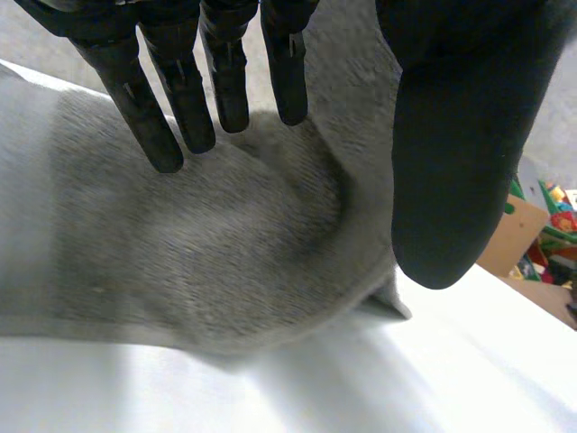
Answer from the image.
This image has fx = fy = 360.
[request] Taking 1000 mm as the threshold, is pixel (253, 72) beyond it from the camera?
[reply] no
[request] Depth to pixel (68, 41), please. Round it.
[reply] About 58 cm from the camera.
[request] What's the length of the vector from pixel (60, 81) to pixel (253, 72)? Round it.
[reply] My estimate is 36 cm.
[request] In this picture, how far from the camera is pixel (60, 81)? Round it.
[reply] Depth: 59 cm.
